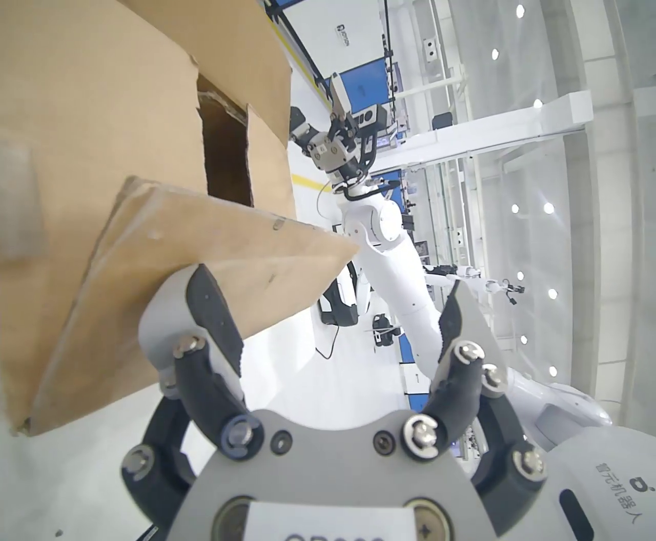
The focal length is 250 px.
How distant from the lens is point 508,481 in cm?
6.1

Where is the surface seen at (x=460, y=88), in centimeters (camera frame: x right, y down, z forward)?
(355.3, -515.3, 662.7)

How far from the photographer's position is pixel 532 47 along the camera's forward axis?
18.368 feet

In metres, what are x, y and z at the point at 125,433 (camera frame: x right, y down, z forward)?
(-0.228, 0.177, 0.249)

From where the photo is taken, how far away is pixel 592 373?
521.9 centimetres

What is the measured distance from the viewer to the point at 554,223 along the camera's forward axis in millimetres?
5825

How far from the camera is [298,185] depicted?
8.283ft

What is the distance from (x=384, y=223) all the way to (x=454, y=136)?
23.755 feet

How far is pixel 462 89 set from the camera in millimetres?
6629

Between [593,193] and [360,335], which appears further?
[593,193]

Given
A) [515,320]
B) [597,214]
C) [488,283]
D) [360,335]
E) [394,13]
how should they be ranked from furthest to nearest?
[515,320], [394,13], [597,214], [360,335], [488,283]

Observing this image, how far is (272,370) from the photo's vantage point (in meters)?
0.536

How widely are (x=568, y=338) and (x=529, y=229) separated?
2.959 m

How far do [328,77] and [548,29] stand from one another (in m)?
6.431

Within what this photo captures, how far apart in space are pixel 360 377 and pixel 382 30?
4.446 metres

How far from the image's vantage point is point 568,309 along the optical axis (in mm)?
5692

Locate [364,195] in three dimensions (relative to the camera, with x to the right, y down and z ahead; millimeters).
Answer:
(49, -124, 404)

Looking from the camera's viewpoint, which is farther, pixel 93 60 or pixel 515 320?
pixel 515 320

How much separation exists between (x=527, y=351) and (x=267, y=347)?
8871mm

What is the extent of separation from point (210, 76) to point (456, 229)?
8890 mm

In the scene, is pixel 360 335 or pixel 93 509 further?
pixel 360 335

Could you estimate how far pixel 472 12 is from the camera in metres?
5.979

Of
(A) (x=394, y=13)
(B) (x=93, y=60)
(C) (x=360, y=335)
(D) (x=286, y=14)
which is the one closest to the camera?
(B) (x=93, y=60)
